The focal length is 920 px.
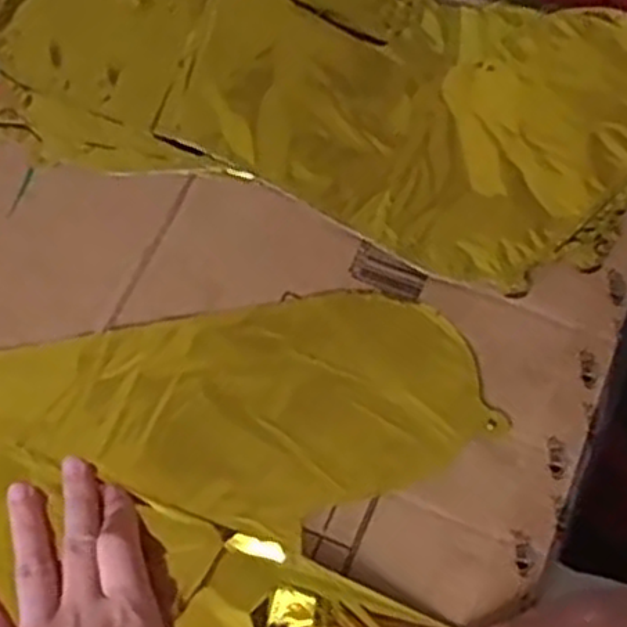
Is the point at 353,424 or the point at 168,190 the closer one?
the point at 353,424

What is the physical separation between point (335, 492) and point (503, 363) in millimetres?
109

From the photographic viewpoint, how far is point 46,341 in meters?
0.480

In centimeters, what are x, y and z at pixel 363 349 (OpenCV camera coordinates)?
(2.6, 1.9, 47.1)

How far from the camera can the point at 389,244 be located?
49.9cm

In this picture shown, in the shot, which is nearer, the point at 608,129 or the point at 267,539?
the point at 267,539

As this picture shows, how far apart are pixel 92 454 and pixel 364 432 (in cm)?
13.2

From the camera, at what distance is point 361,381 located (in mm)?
464

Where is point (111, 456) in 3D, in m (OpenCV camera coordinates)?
(-0.097, 0.069, 0.447)

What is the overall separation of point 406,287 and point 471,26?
0.590 ft

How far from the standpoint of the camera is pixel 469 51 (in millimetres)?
556

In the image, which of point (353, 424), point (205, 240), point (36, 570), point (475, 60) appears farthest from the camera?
point (475, 60)

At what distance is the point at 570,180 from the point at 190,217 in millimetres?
211

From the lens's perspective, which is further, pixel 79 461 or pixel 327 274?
pixel 327 274

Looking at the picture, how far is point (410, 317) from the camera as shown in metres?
0.477

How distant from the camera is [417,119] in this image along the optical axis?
53.0 centimetres

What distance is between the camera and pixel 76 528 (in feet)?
1.371

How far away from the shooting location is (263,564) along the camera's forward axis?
1.371 feet

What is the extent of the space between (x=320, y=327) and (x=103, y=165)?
6.16 inches

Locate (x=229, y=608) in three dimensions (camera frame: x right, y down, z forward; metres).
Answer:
(-0.038, 0.134, 0.413)

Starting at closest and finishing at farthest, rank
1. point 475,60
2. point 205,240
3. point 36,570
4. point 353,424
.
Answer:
point 36,570
point 353,424
point 205,240
point 475,60

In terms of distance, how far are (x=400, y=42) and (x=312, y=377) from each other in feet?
0.718

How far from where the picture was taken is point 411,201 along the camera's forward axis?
0.508 metres
